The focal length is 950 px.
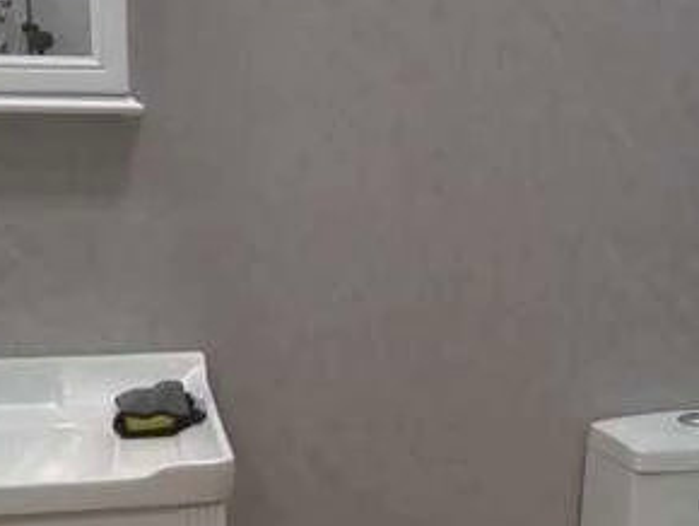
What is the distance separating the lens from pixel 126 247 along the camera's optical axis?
4.746ft

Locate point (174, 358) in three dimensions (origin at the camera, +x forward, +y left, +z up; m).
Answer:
(1.462, 0.273, -0.151)

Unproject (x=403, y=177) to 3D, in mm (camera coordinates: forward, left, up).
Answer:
(1534, -87, 135)

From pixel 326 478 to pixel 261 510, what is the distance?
4.76 inches

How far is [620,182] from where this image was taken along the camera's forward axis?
1620mm

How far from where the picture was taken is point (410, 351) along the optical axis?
1.571 metres

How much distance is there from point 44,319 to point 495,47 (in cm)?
82.8

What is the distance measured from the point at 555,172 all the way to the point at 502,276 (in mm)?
193

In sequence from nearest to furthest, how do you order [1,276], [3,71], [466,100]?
1. [3,71]
2. [1,276]
3. [466,100]

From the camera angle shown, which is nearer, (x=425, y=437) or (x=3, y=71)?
(x=3, y=71)

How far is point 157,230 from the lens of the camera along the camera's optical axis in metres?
1.455

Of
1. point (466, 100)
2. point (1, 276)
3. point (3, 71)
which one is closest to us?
point (3, 71)

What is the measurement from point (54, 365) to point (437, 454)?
25.74 inches

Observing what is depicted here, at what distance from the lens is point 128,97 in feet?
4.334

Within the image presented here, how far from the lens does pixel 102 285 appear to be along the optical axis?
1.445 meters

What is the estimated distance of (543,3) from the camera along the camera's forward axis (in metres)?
1.552

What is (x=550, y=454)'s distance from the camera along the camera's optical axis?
165.2cm

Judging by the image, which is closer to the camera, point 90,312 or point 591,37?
point 90,312

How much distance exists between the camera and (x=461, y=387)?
5.249ft

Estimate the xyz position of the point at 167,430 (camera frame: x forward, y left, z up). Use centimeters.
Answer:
(124.3, 24.3, -22.6)

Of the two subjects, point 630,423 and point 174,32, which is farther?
point 630,423

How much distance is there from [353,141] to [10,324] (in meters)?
0.599

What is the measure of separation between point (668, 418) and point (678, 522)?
191mm
